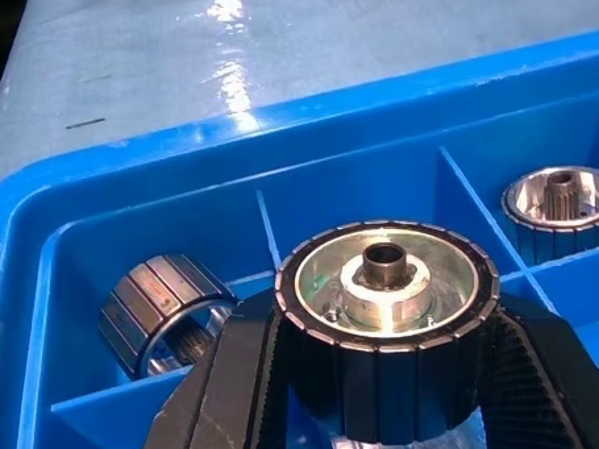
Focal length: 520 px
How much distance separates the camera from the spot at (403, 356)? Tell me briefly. Roughly 0.072 m from the viewpoint.
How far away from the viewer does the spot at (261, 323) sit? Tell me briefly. Somewhere near 0.081 m.
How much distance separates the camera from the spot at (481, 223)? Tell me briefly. It's 0.137 m away.
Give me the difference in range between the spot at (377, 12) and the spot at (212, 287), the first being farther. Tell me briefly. 0.169 m more distance.
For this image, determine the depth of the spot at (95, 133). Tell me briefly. The spot at (95, 133) sits about 0.254 m away.
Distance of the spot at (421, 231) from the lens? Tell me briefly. The camera is 0.097 m from the spot at (421, 231).
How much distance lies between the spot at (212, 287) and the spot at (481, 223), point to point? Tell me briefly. They're about 0.073 m apart.
